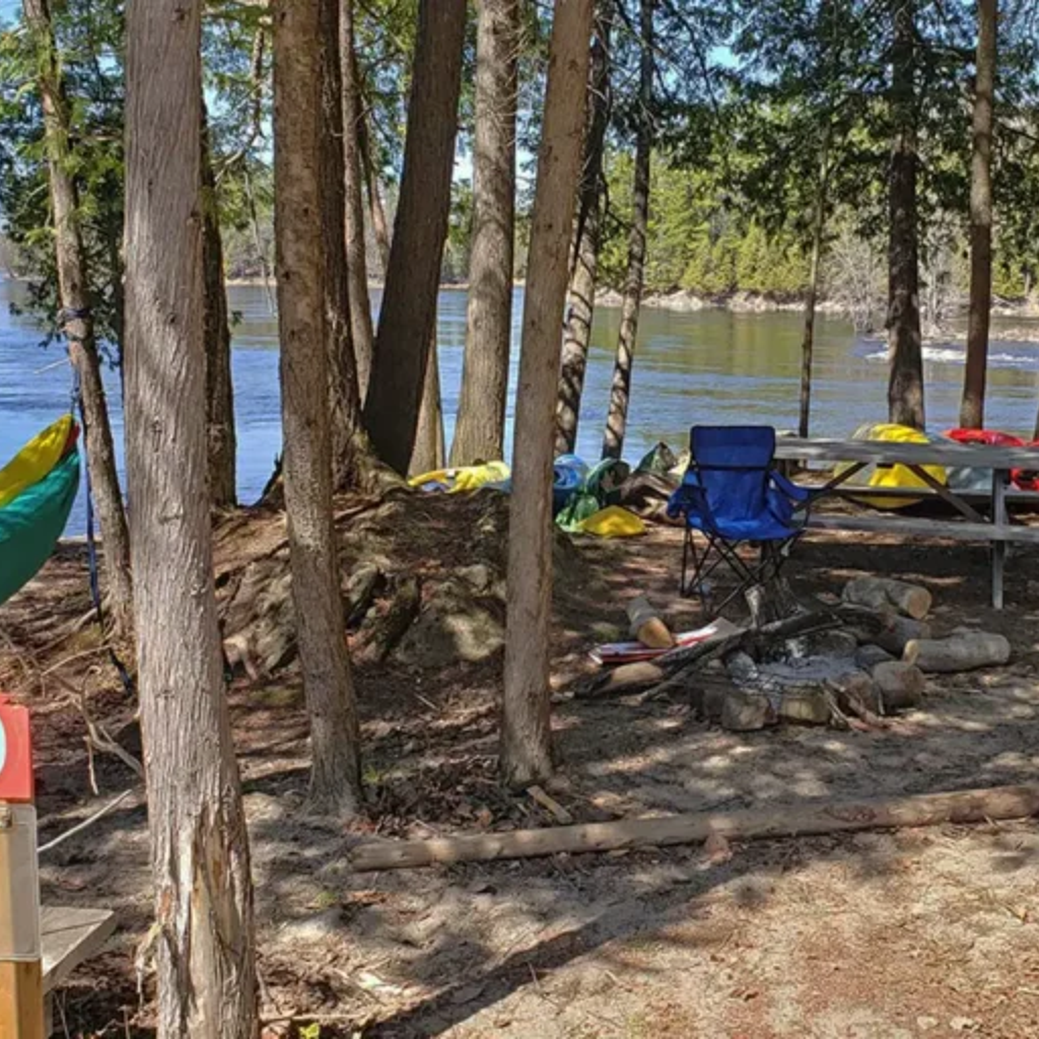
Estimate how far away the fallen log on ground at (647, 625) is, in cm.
542.2
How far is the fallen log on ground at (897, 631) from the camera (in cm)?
546.9
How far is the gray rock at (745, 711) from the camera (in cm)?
459.4
